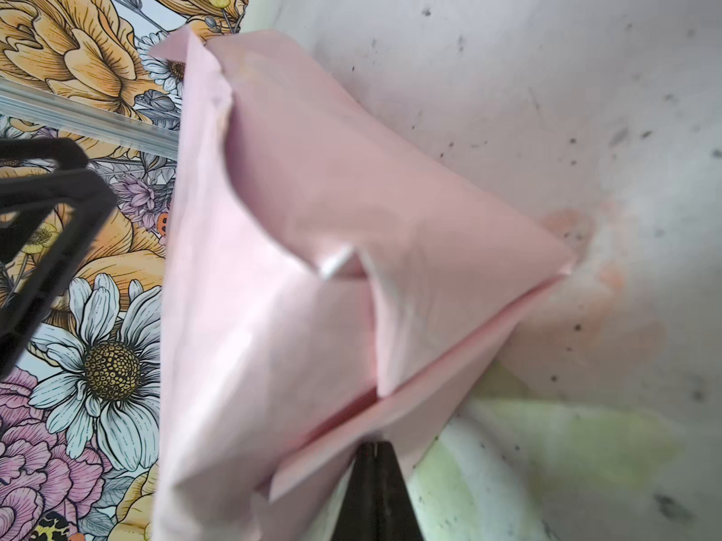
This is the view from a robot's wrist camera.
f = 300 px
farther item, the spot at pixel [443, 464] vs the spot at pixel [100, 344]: The spot at pixel [100, 344].
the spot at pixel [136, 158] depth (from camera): 27.0 inches.
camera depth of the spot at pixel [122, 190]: 25.8 inches.
